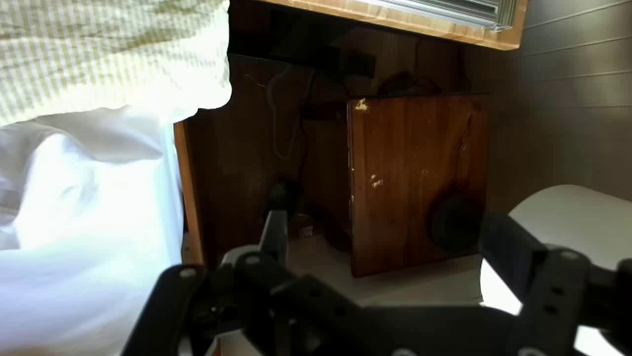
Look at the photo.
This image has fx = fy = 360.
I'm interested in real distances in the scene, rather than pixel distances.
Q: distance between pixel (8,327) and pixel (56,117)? 28.7 cm.
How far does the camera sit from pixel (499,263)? 14.4 cm.
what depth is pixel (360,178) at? 84.8 cm.
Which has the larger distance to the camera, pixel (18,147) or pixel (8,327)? Pixel (8,327).
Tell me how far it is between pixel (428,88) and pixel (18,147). 138.3 cm.
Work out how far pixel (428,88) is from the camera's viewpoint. 147.9 cm.
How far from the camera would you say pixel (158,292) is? 10.0 cm.
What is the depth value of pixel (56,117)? 39.6 cm.
